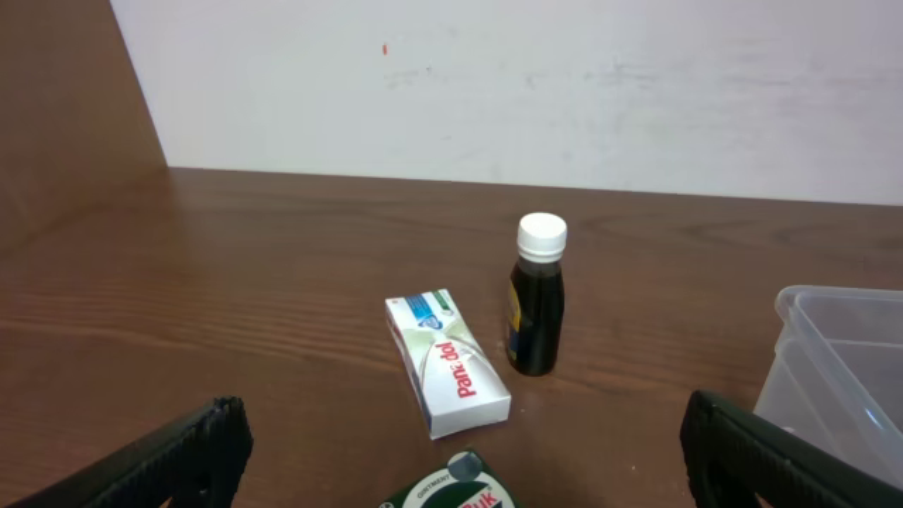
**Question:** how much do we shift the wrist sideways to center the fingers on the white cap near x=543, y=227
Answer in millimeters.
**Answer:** 53 mm to the right

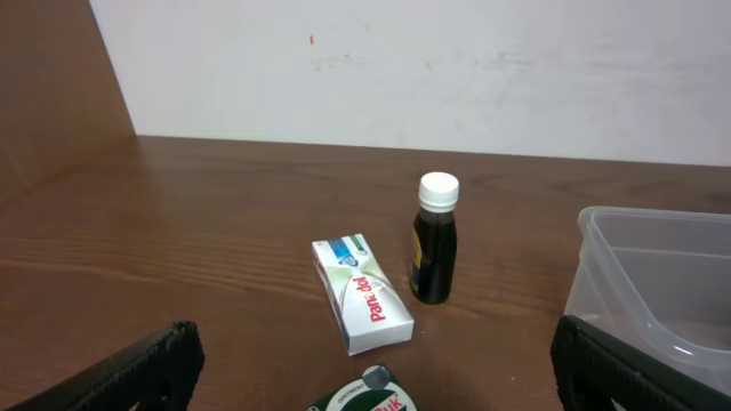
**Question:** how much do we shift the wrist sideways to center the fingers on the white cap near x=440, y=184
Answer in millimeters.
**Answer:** 53 mm to the right

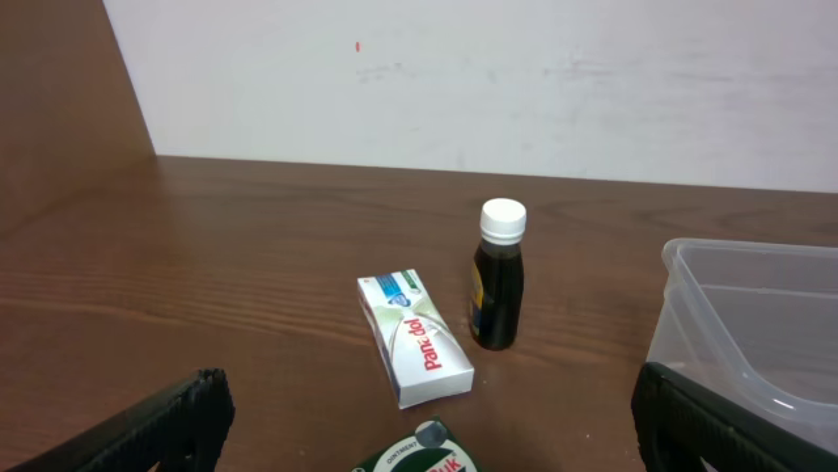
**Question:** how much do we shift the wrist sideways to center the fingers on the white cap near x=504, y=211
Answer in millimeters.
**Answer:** 54 mm to the right

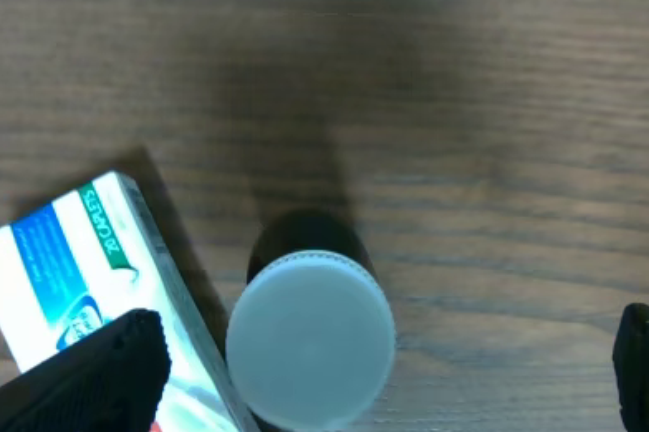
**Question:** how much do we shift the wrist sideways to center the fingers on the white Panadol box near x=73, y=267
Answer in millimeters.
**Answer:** 94 mm to the left

